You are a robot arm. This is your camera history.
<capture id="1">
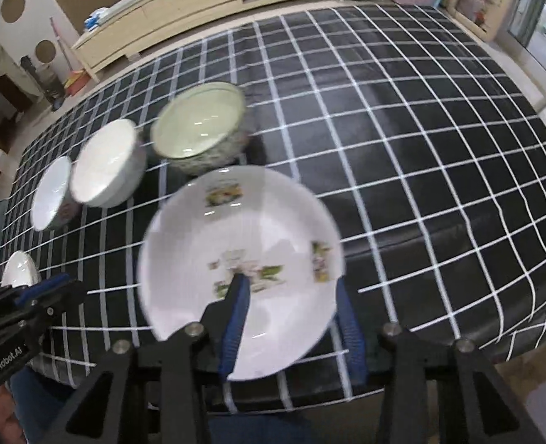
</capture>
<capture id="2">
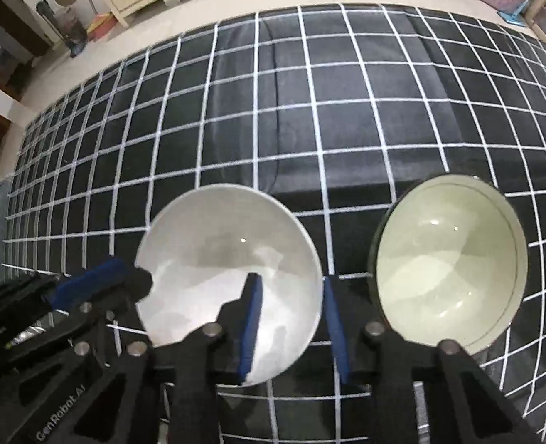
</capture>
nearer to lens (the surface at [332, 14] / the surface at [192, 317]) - the surface at [192, 317]
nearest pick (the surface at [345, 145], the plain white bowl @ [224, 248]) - the plain white bowl @ [224, 248]
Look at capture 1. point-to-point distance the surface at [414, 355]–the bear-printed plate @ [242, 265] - 18 cm
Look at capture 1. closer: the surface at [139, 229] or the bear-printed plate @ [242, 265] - the bear-printed plate @ [242, 265]
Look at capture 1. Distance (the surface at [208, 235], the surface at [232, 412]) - 17 cm
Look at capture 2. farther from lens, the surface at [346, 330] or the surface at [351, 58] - the surface at [351, 58]
